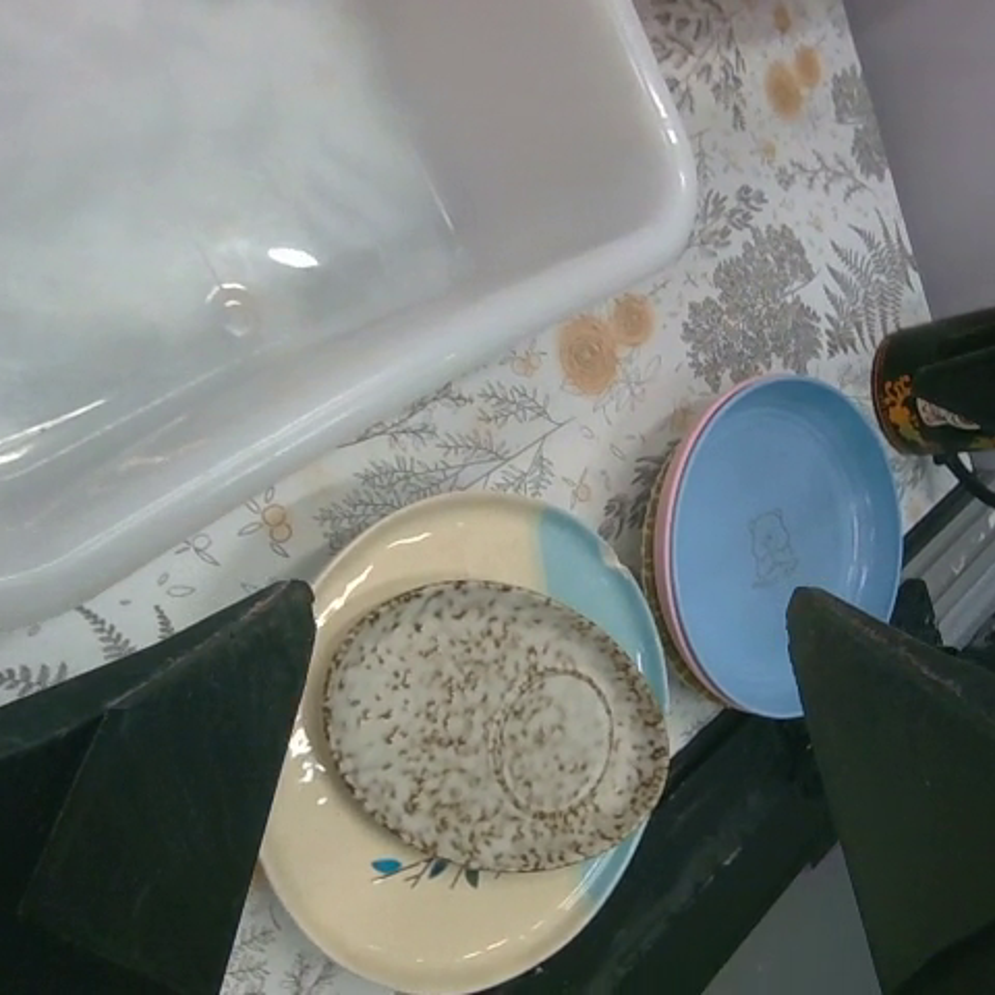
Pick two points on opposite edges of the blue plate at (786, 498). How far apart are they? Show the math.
Real size ≈ 19.6 cm
Edge pixels: (785, 378), (785, 716)
Apparent size = 716 - 378 = 338 px
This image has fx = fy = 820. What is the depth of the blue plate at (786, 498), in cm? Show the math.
Distance from the camera = focal length · real size / apparent size = 820 · 19.6 / 338 = 47.6 cm
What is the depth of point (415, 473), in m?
0.386
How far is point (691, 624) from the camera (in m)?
0.451
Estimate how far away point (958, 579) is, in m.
0.686
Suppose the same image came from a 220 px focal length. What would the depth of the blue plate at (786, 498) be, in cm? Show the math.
Distance from the camera = focal length · real size / apparent size = 220 · 19.6 / 338 = 12.8 cm
